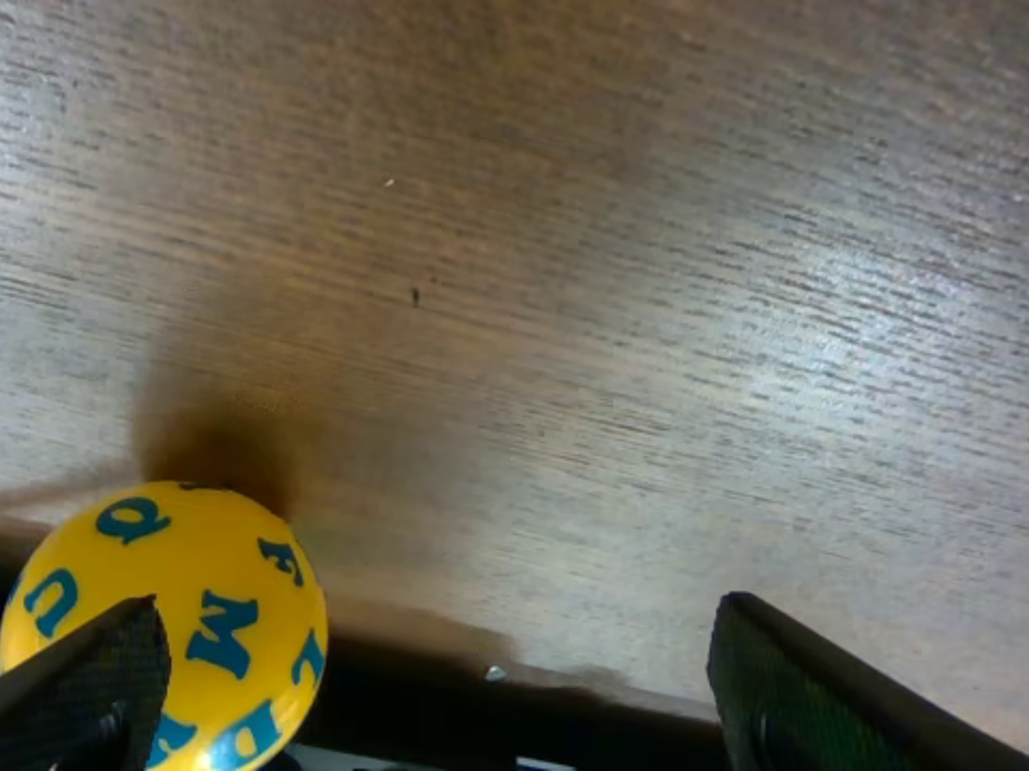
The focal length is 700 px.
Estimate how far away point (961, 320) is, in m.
0.112
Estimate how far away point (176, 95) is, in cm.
9.9
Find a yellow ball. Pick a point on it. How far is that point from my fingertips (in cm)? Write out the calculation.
Where the fingertips would meet: pixel (436, 632), depth ≈ 9.5 cm
Yellow ball: pixel (181, 545), depth ≈ 13.0 cm
Forward = object depth − fingertip depth = 13.0 − 9.5 = 3.5 cm
Right of the fingertips ≈ -4.8 cm
Down from the fingertips ≈ -0.4 cm
Total distance = √(forward² + right² + down²) = √(3.5² + (-4.8)² + (-0.4)²) = 6.0 cm
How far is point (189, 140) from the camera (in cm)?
10.4
